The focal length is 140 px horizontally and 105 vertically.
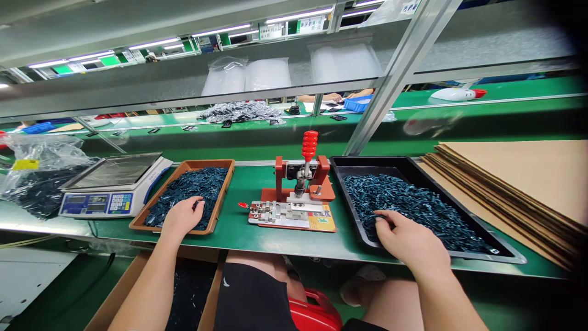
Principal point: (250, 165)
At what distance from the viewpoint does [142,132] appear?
1.243m

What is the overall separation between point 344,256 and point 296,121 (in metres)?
1.150

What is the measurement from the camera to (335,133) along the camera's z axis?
4.929 feet

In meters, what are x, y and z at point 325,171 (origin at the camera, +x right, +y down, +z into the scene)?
(0.162, 0.017, 0.312)

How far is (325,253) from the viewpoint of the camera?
1.147ft

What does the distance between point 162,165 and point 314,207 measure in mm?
634

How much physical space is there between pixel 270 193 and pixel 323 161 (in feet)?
0.815

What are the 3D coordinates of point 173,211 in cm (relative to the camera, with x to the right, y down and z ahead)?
(-19.9, 15.7, 36.9)

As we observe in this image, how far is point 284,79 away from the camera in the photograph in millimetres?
414

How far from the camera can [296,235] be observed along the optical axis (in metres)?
0.388

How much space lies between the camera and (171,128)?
1.166 m

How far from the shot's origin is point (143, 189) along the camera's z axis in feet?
1.750

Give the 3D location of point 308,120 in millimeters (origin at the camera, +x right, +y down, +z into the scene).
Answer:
(446, -458, 1110)

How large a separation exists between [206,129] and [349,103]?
3.556 feet

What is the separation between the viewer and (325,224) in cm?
38.8

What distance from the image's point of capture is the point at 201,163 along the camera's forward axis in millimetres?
662

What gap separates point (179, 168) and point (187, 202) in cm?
30.2
